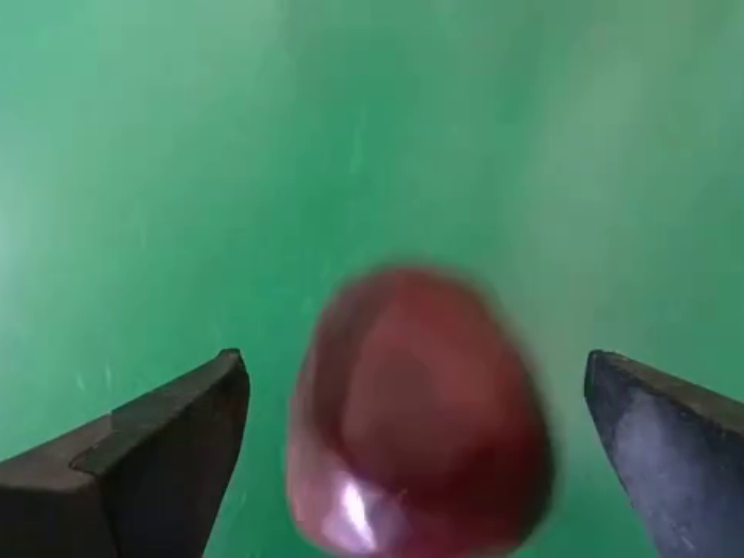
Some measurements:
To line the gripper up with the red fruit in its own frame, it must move 2.0 centimeters down.
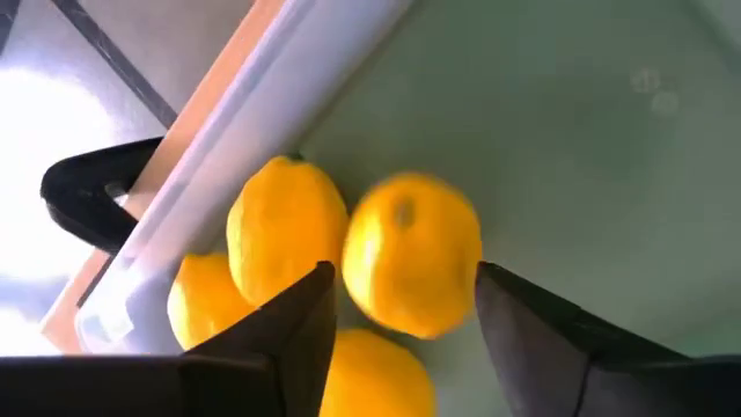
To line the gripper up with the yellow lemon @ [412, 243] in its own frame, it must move 0.3 centimeters up.
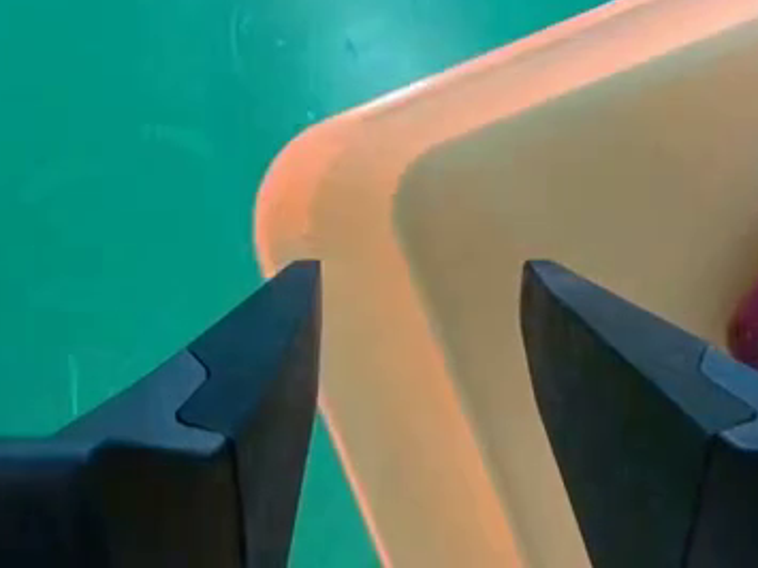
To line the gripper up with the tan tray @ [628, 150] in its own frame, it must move 0.5 centimeters up.
